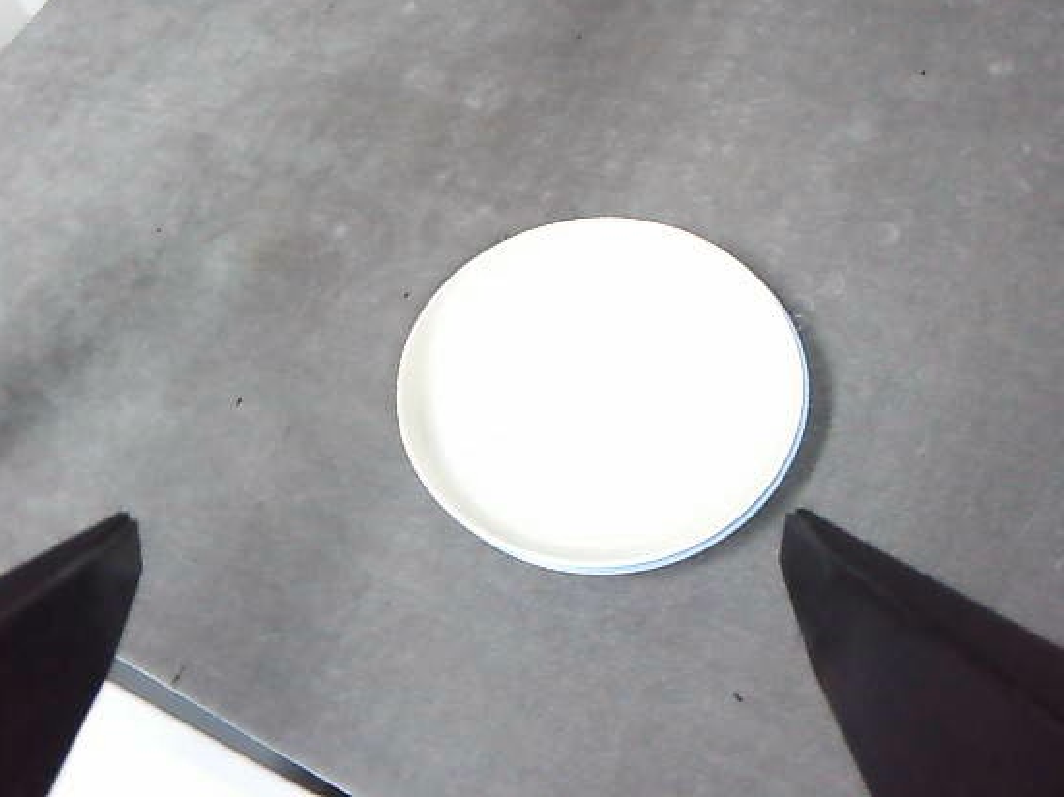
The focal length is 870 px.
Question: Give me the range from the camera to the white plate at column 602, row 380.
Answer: Roughly 46 cm from the viewpoint.

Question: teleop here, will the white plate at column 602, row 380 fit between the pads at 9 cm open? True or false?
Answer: false

